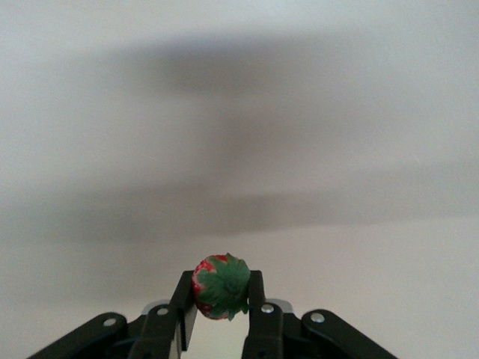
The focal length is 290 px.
Prompt: Measured side to side, is the strawberry larger than 6 cm?
Response: No.

